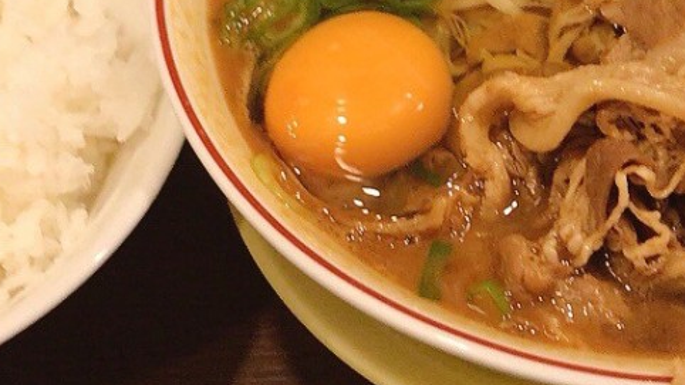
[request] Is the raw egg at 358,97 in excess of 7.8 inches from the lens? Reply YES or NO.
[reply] YES
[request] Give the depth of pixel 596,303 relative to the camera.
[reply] 15.8 inches
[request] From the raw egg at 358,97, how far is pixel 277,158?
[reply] 0.9 inches
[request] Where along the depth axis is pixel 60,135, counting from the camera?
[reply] 17.5 inches
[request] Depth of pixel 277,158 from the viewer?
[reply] 16.9 inches
